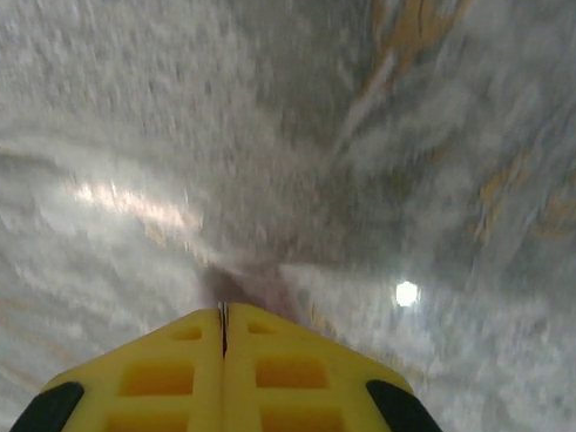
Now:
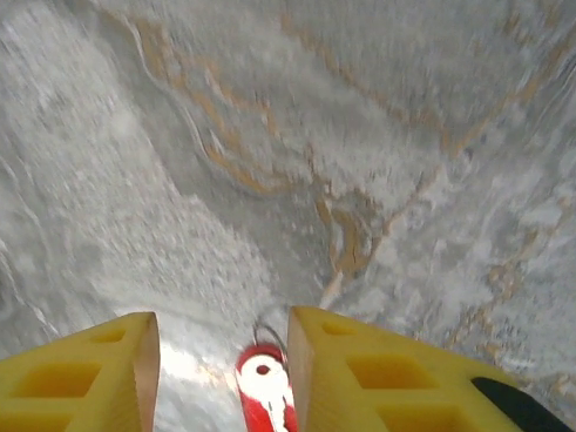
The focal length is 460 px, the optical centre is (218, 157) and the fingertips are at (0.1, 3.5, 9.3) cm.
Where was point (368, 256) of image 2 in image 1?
[449, 19]
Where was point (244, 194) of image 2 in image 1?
out of view
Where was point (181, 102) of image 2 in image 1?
out of view
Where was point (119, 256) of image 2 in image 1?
out of view
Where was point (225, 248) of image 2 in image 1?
[171, 19]
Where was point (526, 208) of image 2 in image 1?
out of view
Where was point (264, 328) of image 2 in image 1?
[247, 161]
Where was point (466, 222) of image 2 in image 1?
out of view
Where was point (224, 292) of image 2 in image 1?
[173, 103]
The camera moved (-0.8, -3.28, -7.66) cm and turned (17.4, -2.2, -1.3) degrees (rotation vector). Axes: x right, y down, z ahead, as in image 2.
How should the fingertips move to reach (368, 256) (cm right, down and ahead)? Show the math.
Same point in image 1: (449, 19)
Lens distortion: small
Corrected for the turn = (449, 19) rotated by (-17.4, 2.2, 1.3) degrees = (463, 167)
Disparity in x = 463 - 368 = 95 px
Pixels from centre = 463 - 218 = 245 px
Depth = (focal length · move right - pixels from centre · move ahead) / disparity = (460 · (-0.8) - 245 · (-7.66)) / 95 = (-368 - (-1876.7)) / 95 = 1508.7 / 95 = 15.9 cm
Right of the camera = (x - centre x) · depth / focal length = (368 - 218) · 15.9 / 460 = 5.2 cm
Down from the camera = (y - centre y) · depth / focal length = (256 - 157) · 15.9 / 460 = 3.4 cm
From the fingertips = (right, down, depth) - fingertips = (5.2, 3.4, 15.9) - (0.1, 3.5, 9.3) = (5.1, -0.1, 6.6) cm
Between the fingers? no
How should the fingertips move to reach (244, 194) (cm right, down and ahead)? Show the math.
Same point in image 1: out of view, so can't triangulate
Depth by eye ≈ 16.7 cm
Right of the camera = (x - centre x) · depth / focal length = (244 - 218) · 16.7 / 460 = 0.9 cm
Down from the camera = (y - centre y) · depth / focal length = (194 - 157) · 16.7 / 460 = 1.3 cm
From the fingertips = (right, down, depth) - fingertips = (0.9, 1.3, 16.7) - (0.1, 3.5, 9.3) = (0.8, -2.2, 7.4) cm
Between the fingers? no
